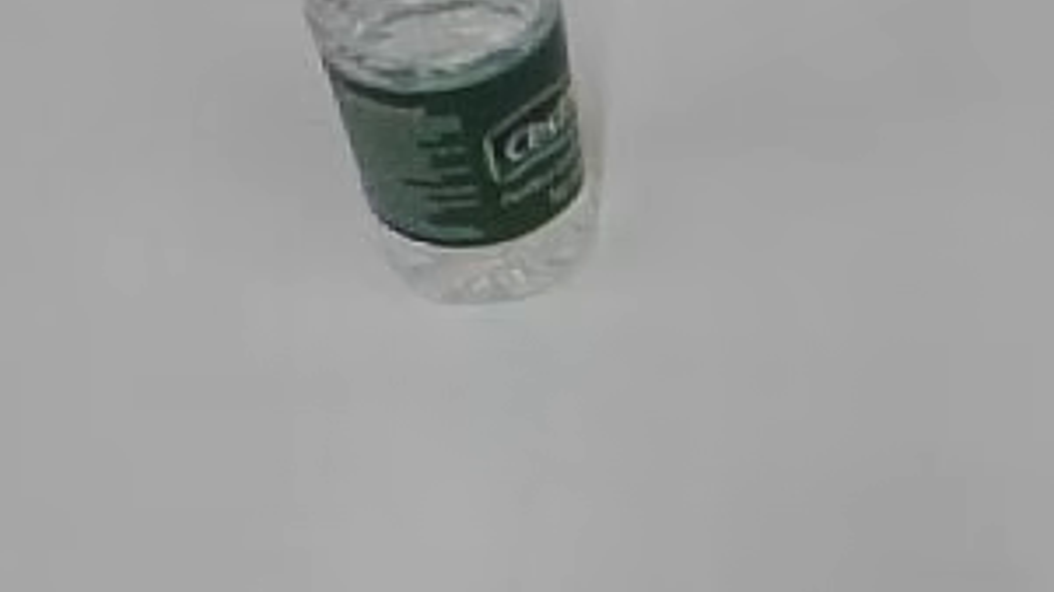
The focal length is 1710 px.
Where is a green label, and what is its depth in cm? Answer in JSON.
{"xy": [463, 162], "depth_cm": 41.4}
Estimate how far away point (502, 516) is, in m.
0.42
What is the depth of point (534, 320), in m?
0.46
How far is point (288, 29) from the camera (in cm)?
52.4
